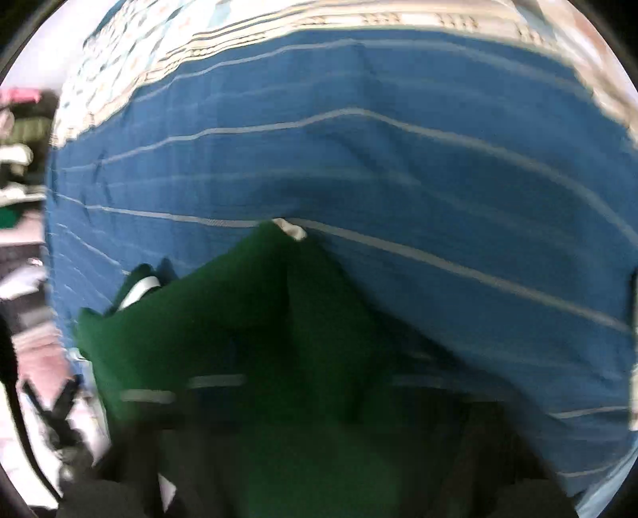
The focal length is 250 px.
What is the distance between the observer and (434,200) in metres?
0.098

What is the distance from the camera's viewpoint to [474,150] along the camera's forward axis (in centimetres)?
8.5

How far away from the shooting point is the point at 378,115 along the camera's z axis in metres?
0.097

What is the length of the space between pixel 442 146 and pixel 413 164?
0.056 ft

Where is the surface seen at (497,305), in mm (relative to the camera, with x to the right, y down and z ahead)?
(87, 18, 95)

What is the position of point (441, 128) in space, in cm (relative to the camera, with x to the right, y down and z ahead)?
(5.6, -6.4, 8.8)

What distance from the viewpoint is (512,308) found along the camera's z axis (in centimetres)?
9.2

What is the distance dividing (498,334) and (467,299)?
1.12 inches

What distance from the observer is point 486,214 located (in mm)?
90

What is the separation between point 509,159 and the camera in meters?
0.078

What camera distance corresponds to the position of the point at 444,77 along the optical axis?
79 mm

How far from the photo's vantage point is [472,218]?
0.093 meters

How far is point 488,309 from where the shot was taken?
0.320ft

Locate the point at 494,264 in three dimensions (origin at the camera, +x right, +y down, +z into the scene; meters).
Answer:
(0.082, -0.002, 0.093)

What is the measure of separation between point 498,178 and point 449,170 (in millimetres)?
25
